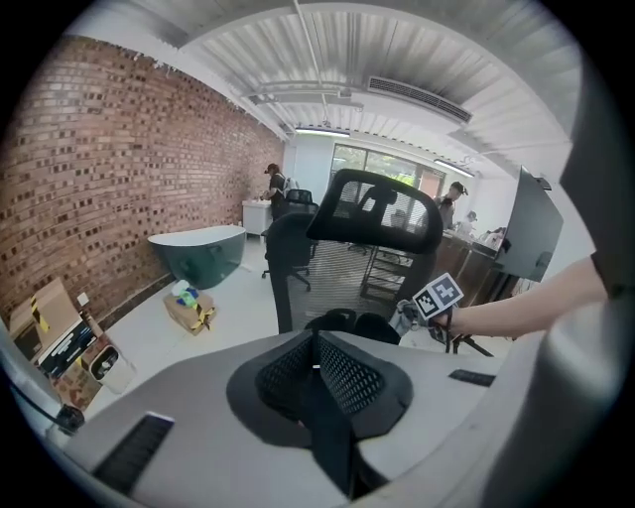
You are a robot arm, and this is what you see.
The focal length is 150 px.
### Which lies at a shorter distance from the camera: point column 308, row 113 or point column 238, row 268?
Point column 238, row 268 is the nearer one.

### Point column 369, row 116 — depth?
Depth: 2.15 m.

### Work out how far point column 250, row 254 is from the camera's viewpoint.
It's about 2.31 m away.

### Is point column 405, row 127 nearer than 4 m to the camera or not?
yes

